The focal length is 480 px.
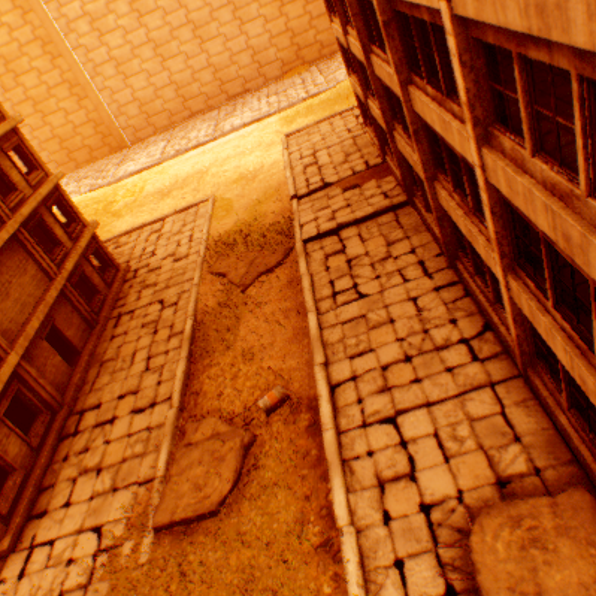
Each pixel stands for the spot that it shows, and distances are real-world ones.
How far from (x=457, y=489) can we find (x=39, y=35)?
159ft

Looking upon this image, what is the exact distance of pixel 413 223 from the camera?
19.0 metres

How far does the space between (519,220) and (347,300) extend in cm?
815

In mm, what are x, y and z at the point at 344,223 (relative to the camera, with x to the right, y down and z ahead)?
(2015, -3347, 20659)

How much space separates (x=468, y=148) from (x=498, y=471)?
6.91m

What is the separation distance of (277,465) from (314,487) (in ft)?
4.53

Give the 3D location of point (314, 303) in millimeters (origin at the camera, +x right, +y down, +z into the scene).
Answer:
(588, 132, 17378)

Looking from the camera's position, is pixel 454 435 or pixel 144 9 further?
pixel 144 9

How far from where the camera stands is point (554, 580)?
867 cm

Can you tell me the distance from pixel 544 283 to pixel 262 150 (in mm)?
26621

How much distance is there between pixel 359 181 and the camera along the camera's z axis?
78.2ft

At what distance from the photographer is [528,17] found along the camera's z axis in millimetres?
5009

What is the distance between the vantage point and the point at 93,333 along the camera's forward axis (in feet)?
74.4

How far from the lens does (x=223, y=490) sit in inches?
509

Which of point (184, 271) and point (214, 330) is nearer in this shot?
point (214, 330)

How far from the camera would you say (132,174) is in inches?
1520

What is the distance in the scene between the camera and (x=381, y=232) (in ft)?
63.9

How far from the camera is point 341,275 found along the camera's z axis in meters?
18.2

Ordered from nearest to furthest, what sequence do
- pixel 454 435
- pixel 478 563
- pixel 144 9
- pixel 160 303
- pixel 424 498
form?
pixel 478 563 < pixel 424 498 < pixel 454 435 < pixel 160 303 < pixel 144 9

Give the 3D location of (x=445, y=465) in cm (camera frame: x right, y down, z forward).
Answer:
(336, 374, 1132)

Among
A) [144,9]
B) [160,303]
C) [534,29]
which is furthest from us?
[144,9]

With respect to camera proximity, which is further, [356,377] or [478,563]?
[356,377]

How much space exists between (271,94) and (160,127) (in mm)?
12462
